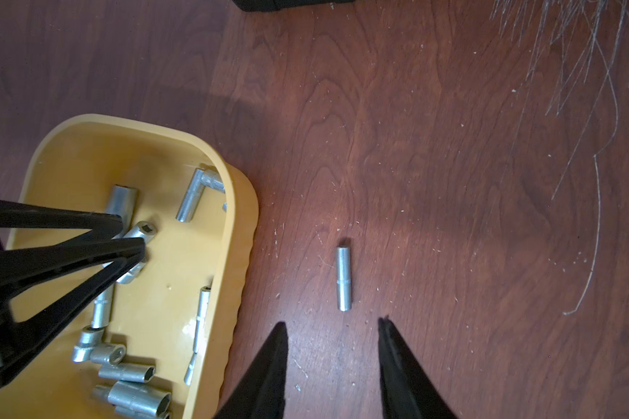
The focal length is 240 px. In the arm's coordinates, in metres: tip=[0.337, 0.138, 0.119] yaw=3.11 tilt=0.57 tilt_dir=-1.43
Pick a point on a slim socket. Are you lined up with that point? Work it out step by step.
Slim socket: at (344, 278)
Where the gripper would land: (354, 278)
Offset right in the image ≈ -0.007 m
Offset up in the image ≈ 0.002 m
Image right, in the arm's axes = (cos(yaw), sin(yaw)) = (cos(3.11), sin(3.11)) = (-1.000, 0.032)
Image up, in the arm's axes = (-sin(yaw), cos(yaw)) = (-0.032, -1.000)
Move = offset right * image right + offset up * image up = -0.007 * (-1.000, 0.032) + 0.002 * (-0.032, -1.000) = (0.007, -0.002) m
New position = tip + move = (0.337, 0.138) + (0.007, -0.002) = (0.344, 0.136) m
Distance to move = sqrt(0.007^2 + (-0.002)^2) = 0.007 m
Lined up (within 0.02 m)? 0.007 < 0.02, so yes
